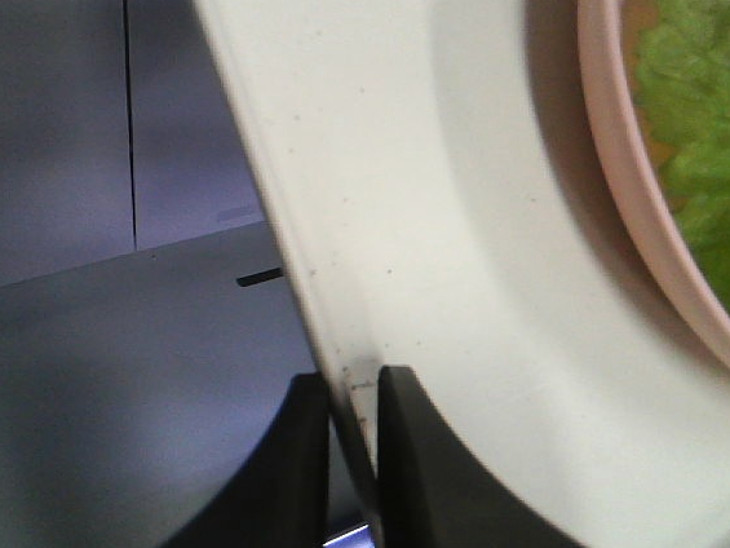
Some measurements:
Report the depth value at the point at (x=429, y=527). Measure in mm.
72

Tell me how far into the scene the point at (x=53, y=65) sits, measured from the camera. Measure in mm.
460

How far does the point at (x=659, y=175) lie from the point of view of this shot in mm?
156

